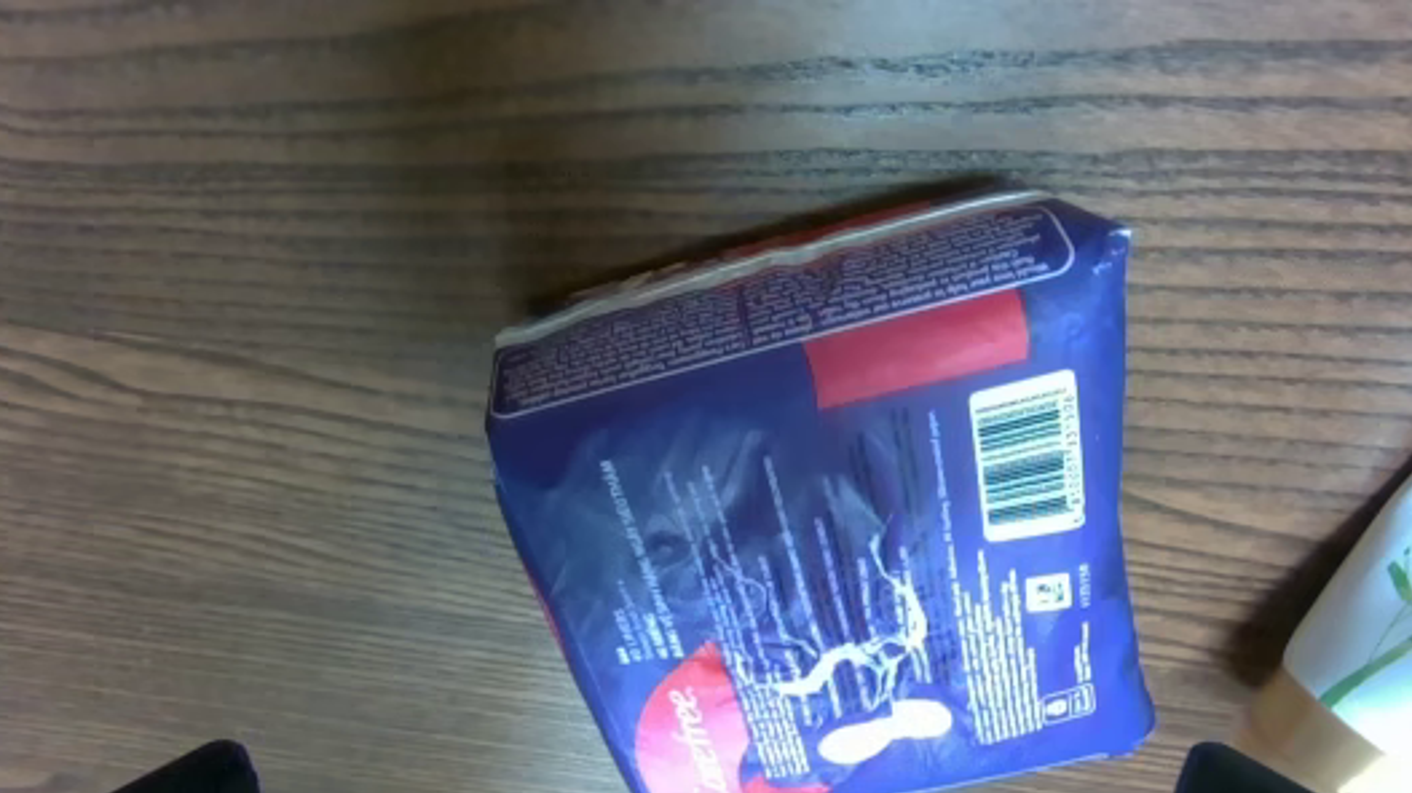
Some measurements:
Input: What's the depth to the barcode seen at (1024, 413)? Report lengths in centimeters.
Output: 15.4 cm
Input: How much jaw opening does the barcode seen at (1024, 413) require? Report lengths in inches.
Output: 0.7 in
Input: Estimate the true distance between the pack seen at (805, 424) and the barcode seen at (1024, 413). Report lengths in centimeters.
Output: 3.9 cm
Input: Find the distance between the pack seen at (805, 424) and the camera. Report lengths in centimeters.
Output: 15.4 cm
